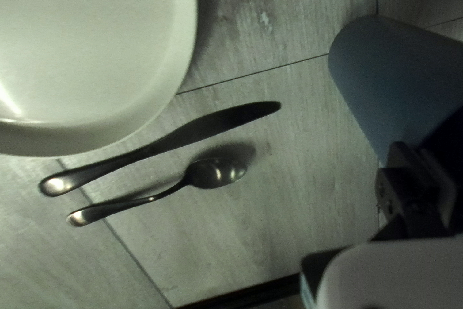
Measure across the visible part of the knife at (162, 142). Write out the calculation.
True span ≈ 23.7 cm
Edge pixels: (40, 190), (272, 101)
Span in pixels = sqrt((272 - 40)^2 + (190 - 101)^2) = 248 px
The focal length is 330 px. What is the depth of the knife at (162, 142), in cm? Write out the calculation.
Depth = focal length * true span / span in pixels = 330 * 23.7 / 248 = 31.5 cm
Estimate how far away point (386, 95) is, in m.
0.177
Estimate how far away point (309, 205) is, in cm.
39.7
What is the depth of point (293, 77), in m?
0.298
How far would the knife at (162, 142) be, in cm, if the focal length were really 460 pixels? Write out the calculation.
Depth = focal length * true span / span in pixels = 460 * 23.7 / 248 = 44.0 cm
